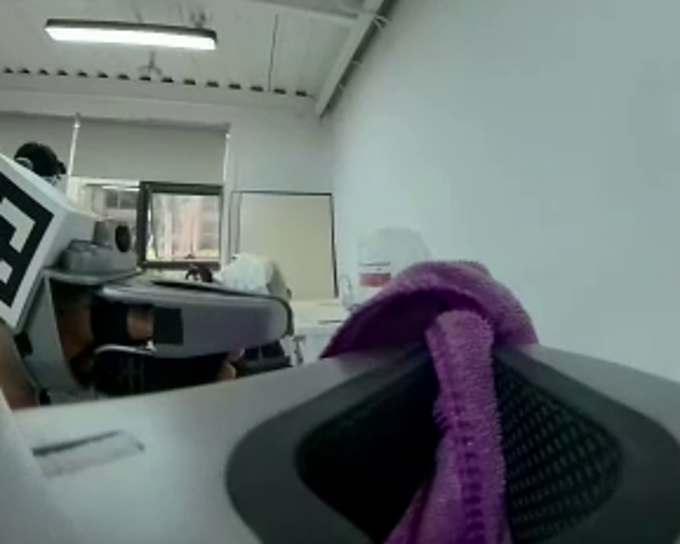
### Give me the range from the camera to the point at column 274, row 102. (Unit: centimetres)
406.0cm from the camera.

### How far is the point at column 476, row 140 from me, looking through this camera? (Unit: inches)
The depth is 44.6in.

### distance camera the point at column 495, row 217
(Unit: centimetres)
Estimated at 107.5cm.

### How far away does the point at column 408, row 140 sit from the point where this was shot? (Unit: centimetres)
Depth: 177.2cm.

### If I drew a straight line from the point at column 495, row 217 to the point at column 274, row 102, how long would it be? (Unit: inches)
Approximately 146.6in.

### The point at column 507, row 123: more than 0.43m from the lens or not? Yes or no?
yes

